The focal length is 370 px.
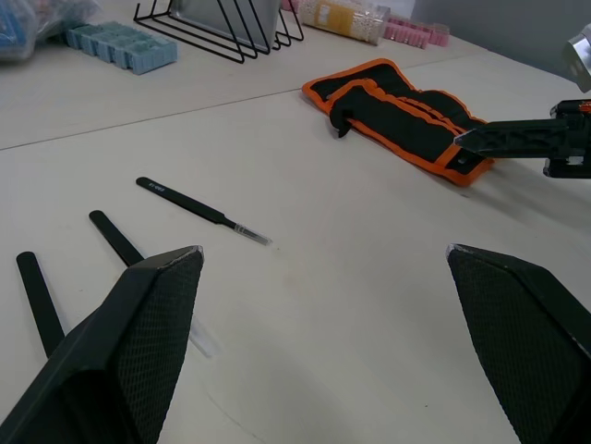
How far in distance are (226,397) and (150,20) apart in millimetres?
521

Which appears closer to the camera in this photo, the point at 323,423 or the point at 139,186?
the point at 323,423

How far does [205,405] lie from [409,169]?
248 mm

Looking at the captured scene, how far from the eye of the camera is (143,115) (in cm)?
31.6

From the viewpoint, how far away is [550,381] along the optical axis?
6.3cm

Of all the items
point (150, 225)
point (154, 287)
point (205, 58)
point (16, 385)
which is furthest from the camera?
point (205, 58)

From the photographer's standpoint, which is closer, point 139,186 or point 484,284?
point 484,284

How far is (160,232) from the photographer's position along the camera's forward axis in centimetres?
22.0

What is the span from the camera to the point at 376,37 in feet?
1.916

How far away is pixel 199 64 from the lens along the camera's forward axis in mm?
418

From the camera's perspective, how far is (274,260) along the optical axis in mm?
216

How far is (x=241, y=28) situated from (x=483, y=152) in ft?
1.123

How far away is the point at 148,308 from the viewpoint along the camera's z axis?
2.62 inches

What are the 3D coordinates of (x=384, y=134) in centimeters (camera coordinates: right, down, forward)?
(8.7, -8.2, 34.6)

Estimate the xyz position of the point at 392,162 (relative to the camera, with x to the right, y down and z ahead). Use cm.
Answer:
(8.8, -5.1, 32.2)

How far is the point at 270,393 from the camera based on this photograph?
15.7 cm

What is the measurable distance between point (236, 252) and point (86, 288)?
0.081 m

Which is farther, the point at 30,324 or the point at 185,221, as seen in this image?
the point at 185,221

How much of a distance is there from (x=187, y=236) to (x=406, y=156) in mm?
210

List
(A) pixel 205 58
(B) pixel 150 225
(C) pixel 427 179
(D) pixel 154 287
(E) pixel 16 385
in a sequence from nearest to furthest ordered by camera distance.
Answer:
(D) pixel 154 287 < (E) pixel 16 385 < (B) pixel 150 225 < (C) pixel 427 179 < (A) pixel 205 58

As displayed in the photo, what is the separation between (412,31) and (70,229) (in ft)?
2.043

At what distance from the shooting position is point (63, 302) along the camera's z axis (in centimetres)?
17.5

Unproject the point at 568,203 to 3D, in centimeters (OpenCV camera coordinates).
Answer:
(23.8, -1.5, 30.9)
